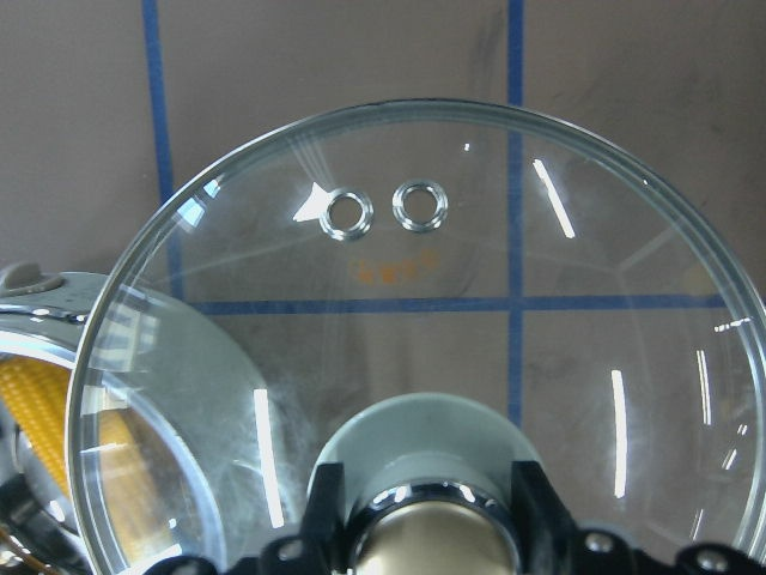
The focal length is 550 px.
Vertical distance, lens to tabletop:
38.8 cm
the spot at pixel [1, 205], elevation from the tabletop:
0.0 cm
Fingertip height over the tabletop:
24.1 cm
